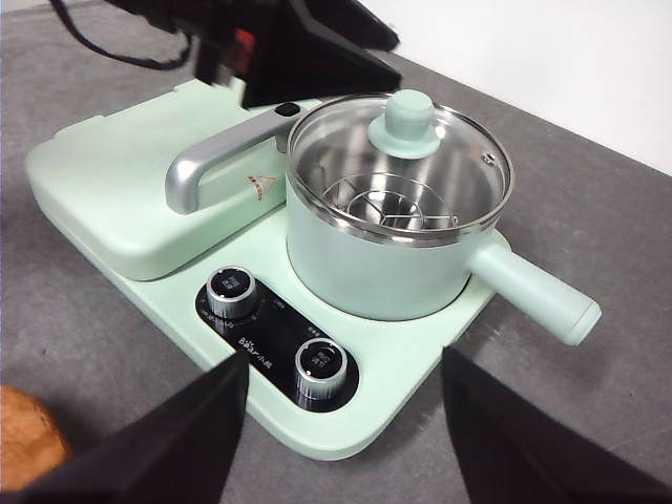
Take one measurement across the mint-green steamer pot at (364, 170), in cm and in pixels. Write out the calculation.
True size ≈ 15.2 cm
Opposite edges: (433, 312), (459, 114)
Apparent size = √((459 - 433)² + (312 - 114)²) = 200 px
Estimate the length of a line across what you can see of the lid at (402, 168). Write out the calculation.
True size ≈ 15.5 cm
Opposite edges: (291, 168), (511, 168)
Apparent size = 511 - 291 = 220 px
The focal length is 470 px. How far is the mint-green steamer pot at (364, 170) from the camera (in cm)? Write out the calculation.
Distance from the camera = focal length · true size / apparent size = 470 · 15.2 / 200 = 35.7 cm
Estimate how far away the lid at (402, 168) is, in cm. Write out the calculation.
Distance from the camera = focal length · true size / apparent size = 470 · 15.5 / 220 = 33.1 cm
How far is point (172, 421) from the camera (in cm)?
8.5
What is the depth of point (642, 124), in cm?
60.8
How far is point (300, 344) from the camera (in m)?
0.323
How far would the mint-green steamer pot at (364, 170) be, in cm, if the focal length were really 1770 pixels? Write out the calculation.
Distance from the camera = focal length · true size / apparent size = 1770 · 15.2 / 200 = 134.5 cm
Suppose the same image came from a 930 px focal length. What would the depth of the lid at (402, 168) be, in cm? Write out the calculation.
Distance from the camera = focal length · true size / apparent size = 930 · 15.5 / 220 = 65.5 cm
